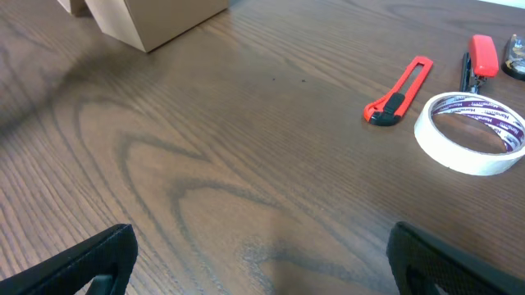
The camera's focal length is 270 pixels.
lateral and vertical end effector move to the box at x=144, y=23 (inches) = 6.6 left; 2.9 up
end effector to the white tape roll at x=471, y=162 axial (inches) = 5.3
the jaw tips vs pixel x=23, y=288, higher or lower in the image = higher
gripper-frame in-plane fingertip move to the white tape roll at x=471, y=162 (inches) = 7.3 right; 1.5 down
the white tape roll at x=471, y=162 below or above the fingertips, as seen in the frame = above
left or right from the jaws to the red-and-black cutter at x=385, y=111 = right
